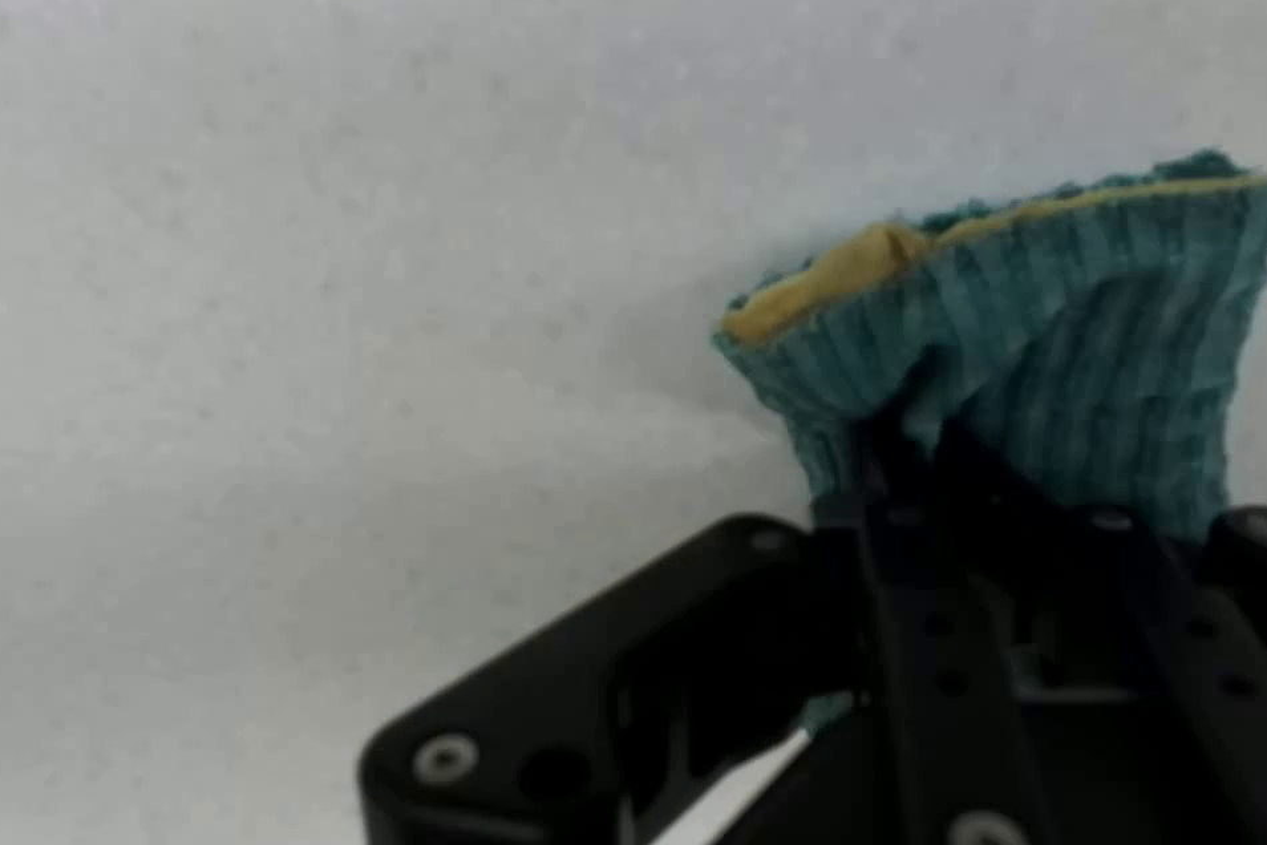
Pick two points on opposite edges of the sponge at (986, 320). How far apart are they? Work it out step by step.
True size ≈ 7.5 cm
Endpoints: (741, 293), (1242, 350)
Size in pixels = sqrt((1242 - 741)^2 + (350 - 293)^2) = 504 px
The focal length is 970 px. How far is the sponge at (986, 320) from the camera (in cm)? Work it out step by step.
Distance from the camera = focal length * true size / size in pixels = 970 * 7.5 / 504 = 14.4 cm
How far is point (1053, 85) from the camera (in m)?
0.147
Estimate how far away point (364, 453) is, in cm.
18.8
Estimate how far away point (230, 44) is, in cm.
15.4
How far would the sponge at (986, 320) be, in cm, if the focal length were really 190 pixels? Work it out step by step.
Distance from the camera = focal length * true size / size in pixels = 190 * 7.5 / 504 = 2.8 cm
